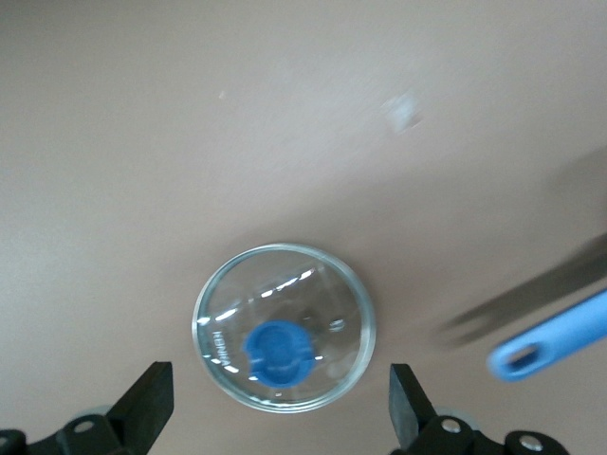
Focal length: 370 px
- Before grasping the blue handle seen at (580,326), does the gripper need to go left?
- No
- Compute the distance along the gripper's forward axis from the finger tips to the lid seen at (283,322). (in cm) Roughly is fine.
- 14 cm
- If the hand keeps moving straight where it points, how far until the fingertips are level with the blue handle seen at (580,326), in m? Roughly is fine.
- 0.08 m
